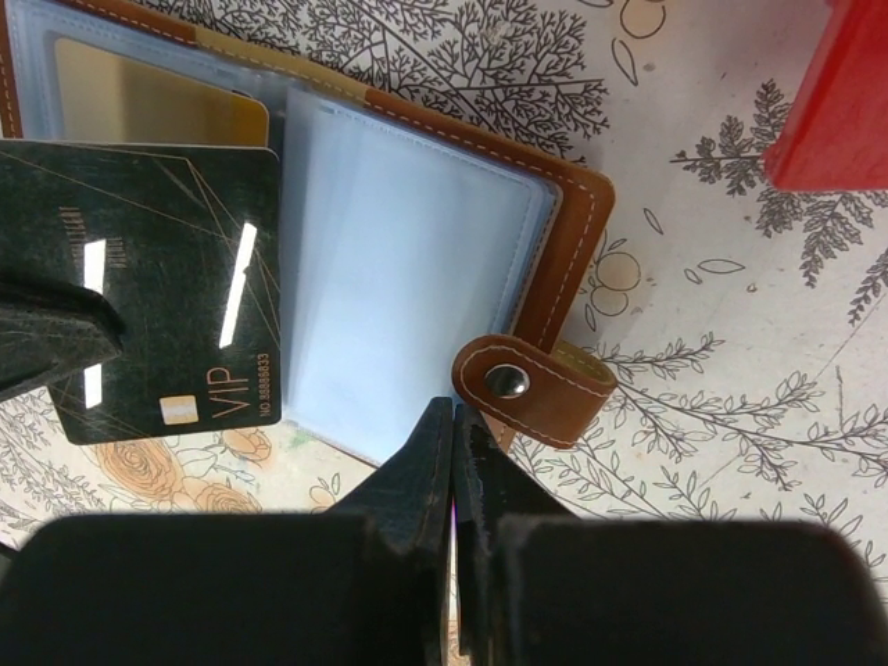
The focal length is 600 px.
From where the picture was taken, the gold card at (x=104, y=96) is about 0.14 m away.
